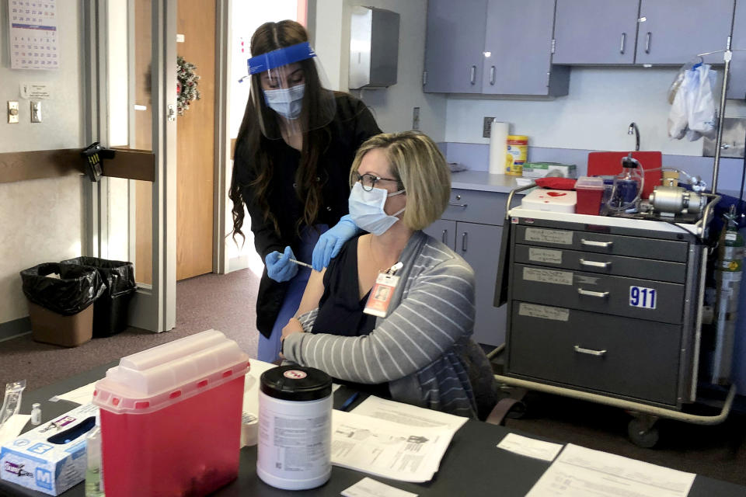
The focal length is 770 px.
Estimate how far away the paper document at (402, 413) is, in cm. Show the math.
Edges: (359, 404), (461, 426)
Actual span ≈ 20.9 cm
Apparent span = √((461 - 359)² + (426 - 404)²) = 104 px
Depth = focal length × actual span / apparent span = 770 × 20.9 / 104 = 154.7 cm
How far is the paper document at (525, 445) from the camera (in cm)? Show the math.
Edges: (500, 440), (558, 454)
Actual span ≈ 10.7 cm
Apparent span = √((558 - 500)² + (454 - 440)²) = 60 px
Depth = focal length × actual span / apparent span = 770 × 10.7 / 60 = 137.3 cm
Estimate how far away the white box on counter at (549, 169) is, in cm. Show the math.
Edges: (522, 170), (576, 170)
Actual span ≈ 29.7 cm
Apparent span = 576 - 522 = 54 px
Depth = focal length × actual span / apparent span = 770 × 29.7 / 54 = 423.5 cm
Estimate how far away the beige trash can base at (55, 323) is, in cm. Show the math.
Edges: (30, 325), (92, 325)
Actual span ≈ 30.6 cm
Apparent span = 92 - 30 = 62 px
Depth = focal length × actual span / apparent span = 770 × 30.6 / 62 = 380.0 cm
